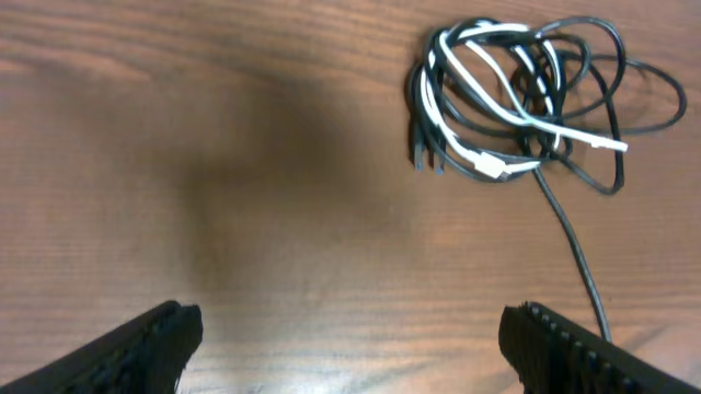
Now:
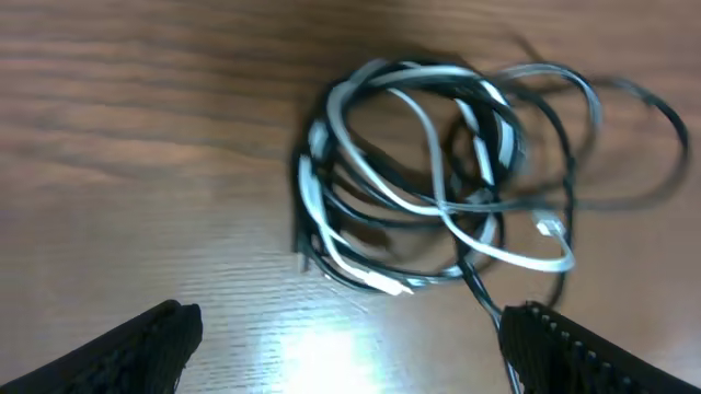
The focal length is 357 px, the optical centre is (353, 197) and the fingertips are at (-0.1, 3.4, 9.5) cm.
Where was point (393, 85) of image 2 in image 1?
[473, 39]
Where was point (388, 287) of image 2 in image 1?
[491, 169]
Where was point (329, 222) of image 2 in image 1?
[445, 122]
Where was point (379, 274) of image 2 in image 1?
[488, 154]
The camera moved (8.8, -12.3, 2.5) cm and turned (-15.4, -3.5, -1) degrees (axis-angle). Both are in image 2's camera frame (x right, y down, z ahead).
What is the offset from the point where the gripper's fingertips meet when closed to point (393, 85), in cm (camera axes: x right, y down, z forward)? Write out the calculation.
In image 1: (473, 39)
Lens distortion: small
Corrected for the turn = (473, 39) rotated by (15.4, 3.5, 1) degrees = (527, -98)
Disparity in y = -98 - 85 = -183 px
Pixels from centre = -98 - 197 = -295 px
Depth = (focal length · move down - pixels from centre · move ahead) / disparity = (357 · (-12.3) - (-295) · 2.5) / (-183) = (-4391.1 - (-737.5)) / (-183) = -3653.6 / (-183) = 20.0 cm
Right of the camera = (x - centre x) · depth / focal length = (393 - 353) · 20.0 / 357 = 2.2 cm
Down from the camera = (y - centre y) · depth / focal length = (85 - 197) · 20.0 / 357 = -6.3 cm
From the fingertips = (right, down, depth) - fingertips = (2.2, -6.3, 20.0) - (-0.1, 3.4, 9.5) = (2.3, -9.7, 10.5) cm
Between the fingers? no
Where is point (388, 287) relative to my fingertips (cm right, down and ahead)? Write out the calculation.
In image 1: (491, 169)
Lens distortion: small
Corrected for the turn = (491, 169) rotated by (15.4, 3.5, 1) degrees = (527, 69)
Disparity in y = 69 - 287 = -218 px
Pixels from centre = 69 - 197 = -128 px
Depth = (focal length · move down - pixels from centre · move ahead) / disparity = (357 · (-12.3) - (-128) · 2.5) / (-218) = (-4391.1 - (-320)) / (-218) = -4071.1 / (-218) = 18.7 cm
Right of the camera = (x - centre x) · depth / focal length = (388 - 353) · 18.7 / 357 = 1.8 cm
Down from the camera = (y - centre y) · depth / focal length = (287 - 197) · 18.7 / 357 = 4.7 cm
From the fingertips = (right, down, depth) - fingertips = (1.8, 4.7, 18.7) - (-0.1, 3.4, 9.5) = (1.9, 1.3, 9.2) cm
Between the fingers? no
